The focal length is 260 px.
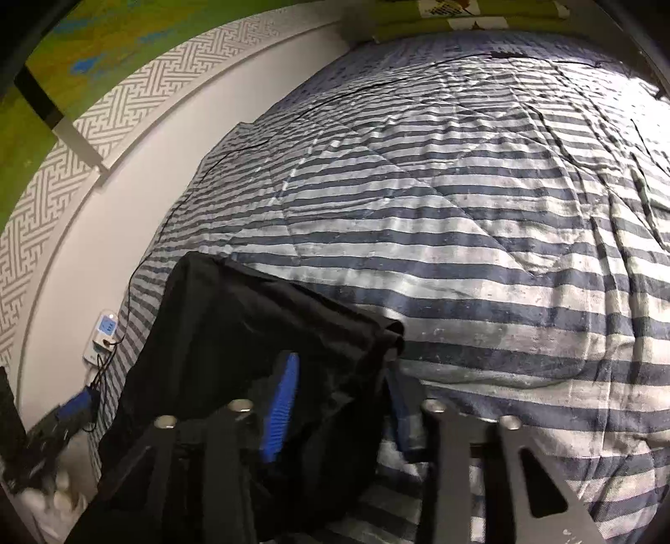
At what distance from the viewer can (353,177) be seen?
224 mm

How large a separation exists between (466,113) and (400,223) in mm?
167

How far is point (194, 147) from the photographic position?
1.797ft

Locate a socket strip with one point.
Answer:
(105,331)

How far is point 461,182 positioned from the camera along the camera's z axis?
0.16 metres

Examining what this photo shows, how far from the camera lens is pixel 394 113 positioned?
0.855 feet

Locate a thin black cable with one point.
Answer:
(309, 110)

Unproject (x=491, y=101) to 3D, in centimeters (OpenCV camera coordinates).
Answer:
(16.9, -20.9, 19.2)

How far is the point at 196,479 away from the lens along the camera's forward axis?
0.161 feet

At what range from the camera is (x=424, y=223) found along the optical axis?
0.16 meters

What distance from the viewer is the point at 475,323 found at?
0.377 feet

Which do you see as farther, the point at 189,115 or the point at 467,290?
the point at 189,115

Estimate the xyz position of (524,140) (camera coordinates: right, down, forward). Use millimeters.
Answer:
(155, -125, 147)

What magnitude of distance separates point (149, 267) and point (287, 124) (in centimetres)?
39.6

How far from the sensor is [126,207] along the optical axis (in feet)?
1.41

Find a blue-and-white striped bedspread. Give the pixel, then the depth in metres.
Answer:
[461,209], 0.150 metres

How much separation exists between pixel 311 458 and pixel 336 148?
11.75 inches

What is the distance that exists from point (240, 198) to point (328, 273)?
0.23 meters

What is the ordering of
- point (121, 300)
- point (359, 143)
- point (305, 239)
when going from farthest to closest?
1. point (121, 300)
2. point (359, 143)
3. point (305, 239)

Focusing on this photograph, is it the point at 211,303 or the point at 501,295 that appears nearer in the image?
the point at 501,295
